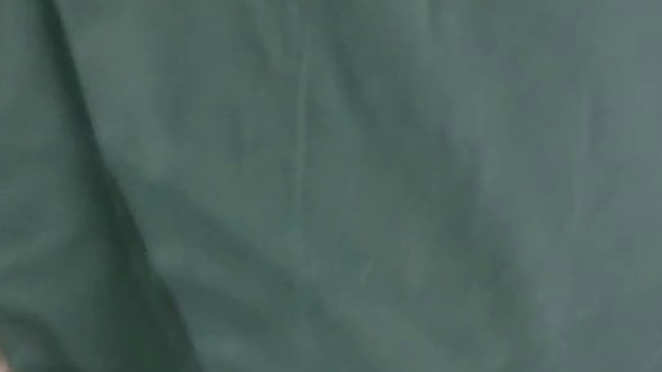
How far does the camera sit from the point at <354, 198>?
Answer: It's 10.3 inches away.
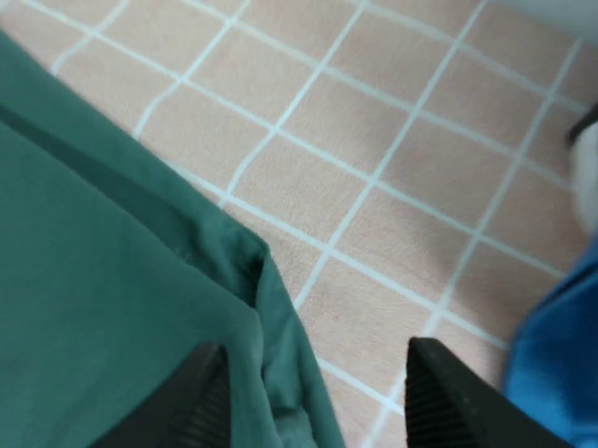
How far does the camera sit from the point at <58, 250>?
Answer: It's 8.3 inches away.
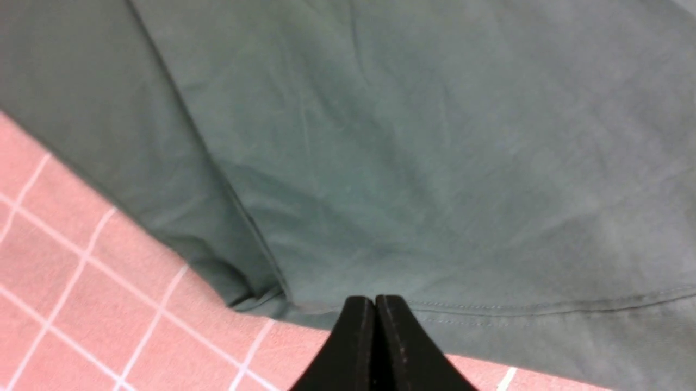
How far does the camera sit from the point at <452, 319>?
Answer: It's 8.6 inches away.
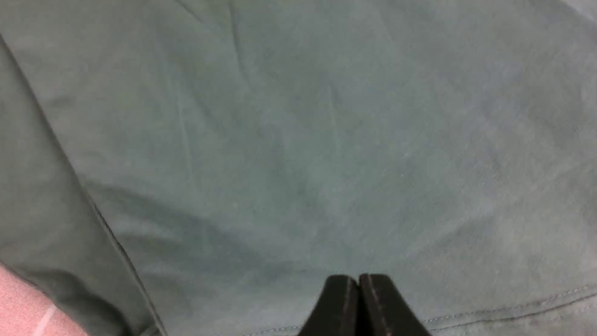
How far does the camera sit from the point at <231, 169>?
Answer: It's 9.5 inches away.
